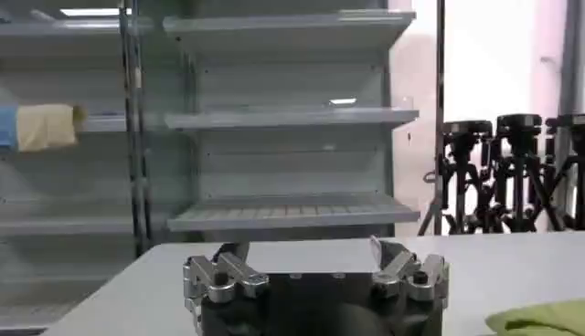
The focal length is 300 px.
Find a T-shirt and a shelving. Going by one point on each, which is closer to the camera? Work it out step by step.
T-shirt: at (539, 318), depth: about 30.7 cm
Shelving: at (292, 119), depth: about 104.5 cm
Comparison: 30.7 < 104.5
Closer: T-shirt
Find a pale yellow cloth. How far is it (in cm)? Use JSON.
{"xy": [48, 127], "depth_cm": 103.0}
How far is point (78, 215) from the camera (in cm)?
115.7
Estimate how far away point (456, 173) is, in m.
1.252
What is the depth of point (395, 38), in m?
1.255
